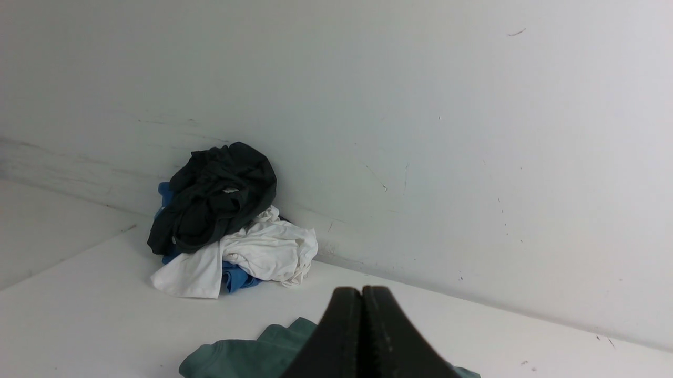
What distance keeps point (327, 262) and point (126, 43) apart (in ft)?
2.079

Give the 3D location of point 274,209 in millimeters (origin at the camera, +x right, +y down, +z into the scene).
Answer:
(-145, 23, 956)

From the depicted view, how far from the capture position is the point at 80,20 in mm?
1056

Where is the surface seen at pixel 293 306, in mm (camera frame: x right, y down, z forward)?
(-93, 188, 824)

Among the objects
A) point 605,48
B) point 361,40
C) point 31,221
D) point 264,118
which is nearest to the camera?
point 605,48

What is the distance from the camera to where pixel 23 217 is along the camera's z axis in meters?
1.171

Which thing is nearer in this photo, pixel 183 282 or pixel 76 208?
pixel 183 282

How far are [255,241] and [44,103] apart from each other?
0.763 m

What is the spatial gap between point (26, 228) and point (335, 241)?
2.441 feet

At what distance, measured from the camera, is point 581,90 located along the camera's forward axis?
67.2 cm

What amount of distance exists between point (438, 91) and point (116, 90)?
2.454ft

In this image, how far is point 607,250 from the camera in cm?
73.0

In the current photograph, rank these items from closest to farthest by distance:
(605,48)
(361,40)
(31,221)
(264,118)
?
(605,48) < (361,40) < (264,118) < (31,221)

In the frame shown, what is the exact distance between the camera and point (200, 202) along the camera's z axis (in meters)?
0.901

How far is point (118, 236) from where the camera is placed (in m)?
1.078

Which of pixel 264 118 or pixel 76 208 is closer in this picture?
pixel 264 118

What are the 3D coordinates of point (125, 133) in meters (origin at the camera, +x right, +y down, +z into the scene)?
(-0.522, -0.153, 1.130)

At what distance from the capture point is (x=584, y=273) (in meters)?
0.758

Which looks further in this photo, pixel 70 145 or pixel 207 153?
pixel 70 145

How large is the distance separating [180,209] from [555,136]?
0.682 m

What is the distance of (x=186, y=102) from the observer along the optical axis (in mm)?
1009

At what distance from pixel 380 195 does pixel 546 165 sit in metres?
0.286

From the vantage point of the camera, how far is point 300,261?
0.893m
